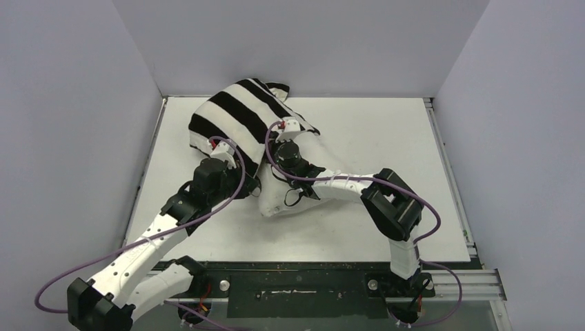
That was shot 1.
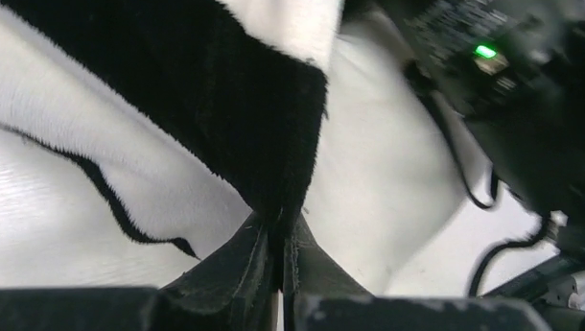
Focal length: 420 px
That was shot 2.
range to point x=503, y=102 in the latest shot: 0.15 m.
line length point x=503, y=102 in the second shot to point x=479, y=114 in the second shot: 0.01 m.
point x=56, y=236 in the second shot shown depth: 0.27 m.
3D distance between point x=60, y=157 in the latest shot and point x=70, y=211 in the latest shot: 0.04 m.
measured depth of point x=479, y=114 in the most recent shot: 0.16 m.
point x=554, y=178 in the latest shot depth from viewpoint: 0.15 m.
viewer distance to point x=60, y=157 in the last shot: 0.27 m.
